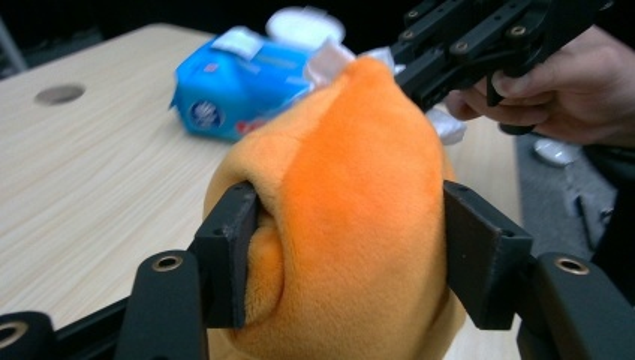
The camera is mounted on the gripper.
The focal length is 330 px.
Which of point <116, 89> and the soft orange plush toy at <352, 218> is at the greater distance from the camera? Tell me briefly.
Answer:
Point <116, 89>.
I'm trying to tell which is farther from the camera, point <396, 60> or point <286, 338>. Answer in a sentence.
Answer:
That would be point <396, 60>.
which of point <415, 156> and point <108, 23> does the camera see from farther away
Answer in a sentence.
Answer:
My answer is point <108, 23>.
